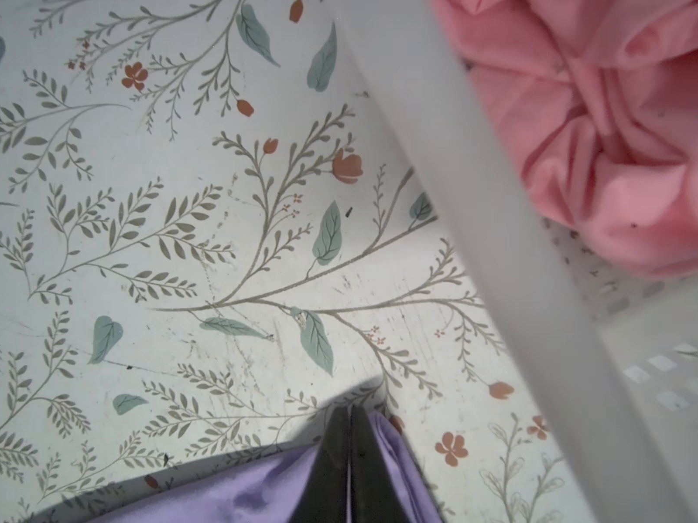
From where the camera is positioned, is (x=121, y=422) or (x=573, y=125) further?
(x=121, y=422)

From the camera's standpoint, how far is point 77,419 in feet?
0.613

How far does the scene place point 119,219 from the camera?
17.1 cm

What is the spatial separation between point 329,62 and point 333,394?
16.4 cm

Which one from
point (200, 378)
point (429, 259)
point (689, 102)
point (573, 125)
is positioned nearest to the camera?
point (689, 102)

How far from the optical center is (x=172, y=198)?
6.51 inches

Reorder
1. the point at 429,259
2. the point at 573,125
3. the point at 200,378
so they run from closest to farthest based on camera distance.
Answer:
the point at 573,125 → the point at 429,259 → the point at 200,378

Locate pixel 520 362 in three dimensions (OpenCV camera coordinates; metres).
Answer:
(0.087, 0.048, 0.150)

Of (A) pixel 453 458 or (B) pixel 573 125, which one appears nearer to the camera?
(B) pixel 573 125

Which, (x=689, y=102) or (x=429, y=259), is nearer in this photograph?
(x=689, y=102)

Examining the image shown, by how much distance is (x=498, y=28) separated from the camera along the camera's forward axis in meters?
0.114

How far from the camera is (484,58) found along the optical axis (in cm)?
11.8

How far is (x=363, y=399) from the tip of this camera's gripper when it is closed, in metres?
0.071

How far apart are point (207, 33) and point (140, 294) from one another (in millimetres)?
141

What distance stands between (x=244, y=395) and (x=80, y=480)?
0.127 m

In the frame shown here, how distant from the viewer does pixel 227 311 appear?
0.550 feet

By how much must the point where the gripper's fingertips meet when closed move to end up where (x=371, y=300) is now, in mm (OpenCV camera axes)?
(12, -29, 61)

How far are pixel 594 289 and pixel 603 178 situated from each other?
2.36 inches

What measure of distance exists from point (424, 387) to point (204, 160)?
6.51 inches

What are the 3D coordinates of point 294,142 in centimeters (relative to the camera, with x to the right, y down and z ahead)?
(-2.9, -5.9, 15.4)

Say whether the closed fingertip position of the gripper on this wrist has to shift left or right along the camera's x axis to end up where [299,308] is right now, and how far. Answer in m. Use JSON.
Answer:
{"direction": "left", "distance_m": 0.027}

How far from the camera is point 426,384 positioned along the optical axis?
15.7 cm

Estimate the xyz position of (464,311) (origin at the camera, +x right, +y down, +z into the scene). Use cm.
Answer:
(5.9, 2.4, 15.1)

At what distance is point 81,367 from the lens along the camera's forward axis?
0.183m

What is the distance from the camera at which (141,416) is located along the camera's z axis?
0.181 m

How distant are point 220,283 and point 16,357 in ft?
0.482

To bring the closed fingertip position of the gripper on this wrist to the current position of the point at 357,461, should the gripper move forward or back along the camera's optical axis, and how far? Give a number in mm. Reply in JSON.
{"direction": "back", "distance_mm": 21}
